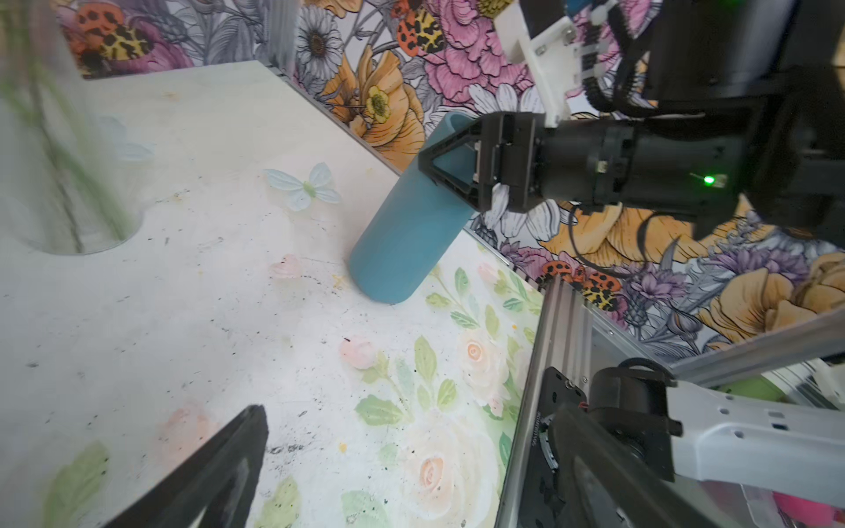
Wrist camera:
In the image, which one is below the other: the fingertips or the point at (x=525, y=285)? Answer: the fingertips
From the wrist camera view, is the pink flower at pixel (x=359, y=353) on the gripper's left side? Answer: yes
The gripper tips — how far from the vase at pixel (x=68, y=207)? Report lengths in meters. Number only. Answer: 0.346
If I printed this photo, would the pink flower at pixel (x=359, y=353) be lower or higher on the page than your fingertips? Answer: higher
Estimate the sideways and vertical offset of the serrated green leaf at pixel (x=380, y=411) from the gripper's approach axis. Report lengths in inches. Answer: left 1.2, then down 7.7
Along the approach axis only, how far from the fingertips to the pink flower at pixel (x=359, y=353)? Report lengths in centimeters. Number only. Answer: 19.8
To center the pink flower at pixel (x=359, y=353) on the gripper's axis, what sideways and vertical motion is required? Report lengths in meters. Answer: left 0.058, then down 0.161
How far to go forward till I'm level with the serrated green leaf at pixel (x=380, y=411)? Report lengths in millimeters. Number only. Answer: 151
